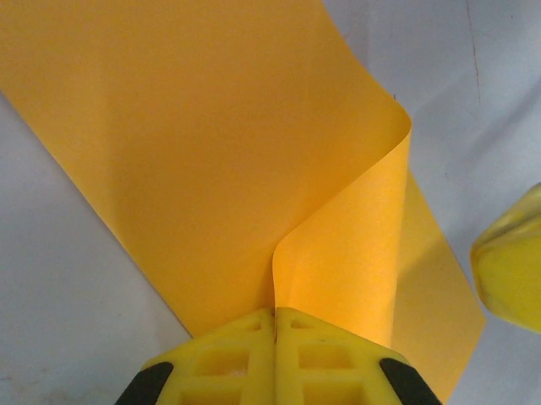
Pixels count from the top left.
Q1. How far is the sheet at (186, 126) from me, looking through this camera? Give it in cm. Digits only.
A1. 8.9

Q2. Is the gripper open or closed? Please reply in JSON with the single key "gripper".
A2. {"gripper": "closed"}

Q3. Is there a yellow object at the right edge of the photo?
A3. Yes, a yellow object is partly visible at the right edge.

Q4. The surface at (349, 28) is how far from the camera? Give it in cm. Digits only.
A4. 12.0

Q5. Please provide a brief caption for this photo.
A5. Gripper at a curled orange-yellow sheet

Q6. Tell me which of the surface at (331, 172) and the surface at (72, 145) is more distant from the lens.
A6. surface at (331, 172)

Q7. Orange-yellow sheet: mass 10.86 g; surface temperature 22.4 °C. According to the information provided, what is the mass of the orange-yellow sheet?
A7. 10.86 g

Q8. So how far is the sheet at (186, 126) from the surface at (349, 28)? Give it in cm. Digits only.
A8. 7.4

